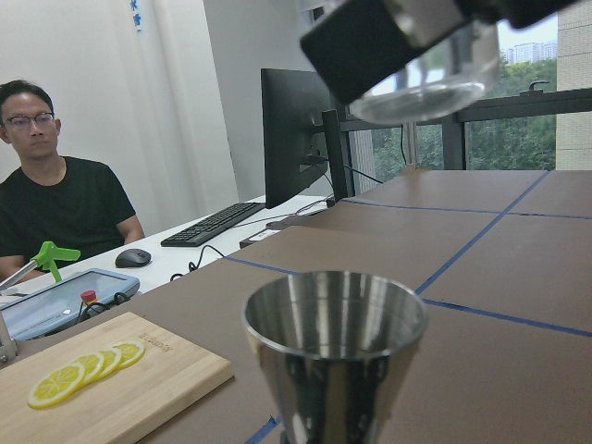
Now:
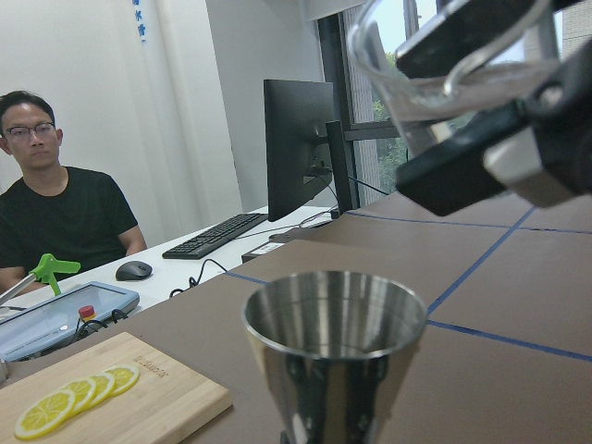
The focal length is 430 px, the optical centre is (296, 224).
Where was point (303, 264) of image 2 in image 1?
[300, 249]
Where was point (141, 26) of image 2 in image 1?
[137, 16]
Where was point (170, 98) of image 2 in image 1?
[166, 88]
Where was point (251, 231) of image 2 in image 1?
[248, 220]
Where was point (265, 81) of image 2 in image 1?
[263, 70]
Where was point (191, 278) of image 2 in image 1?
[191, 263]
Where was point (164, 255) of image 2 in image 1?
[162, 243]
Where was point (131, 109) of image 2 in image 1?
[127, 100]
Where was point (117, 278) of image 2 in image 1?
[117, 265]
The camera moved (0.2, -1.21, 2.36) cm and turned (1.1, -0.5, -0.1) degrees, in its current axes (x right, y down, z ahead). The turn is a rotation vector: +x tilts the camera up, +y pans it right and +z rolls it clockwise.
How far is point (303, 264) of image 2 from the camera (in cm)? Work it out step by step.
In image 1: (300, 249)
Lens distortion: small
Corrected for the turn = (300, 249) rotated by (-1.1, 0.5, 0.1) degrees = (304, 257)
Shift in y = 257 - 264 = -7 px, too small to triangulate
Depth by eye ≈ 80.1 cm
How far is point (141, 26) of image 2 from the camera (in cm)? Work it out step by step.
In image 1: (137, 16)
Lens distortion: small
Corrected for the turn = (137, 16) rotated by (-1.1, 0.5, 0.1) degrees = (143, 26)
Shift in x = 143 - 141 = 2 px, too small to triangulate
Depth by eye ≈ 241.1 cm
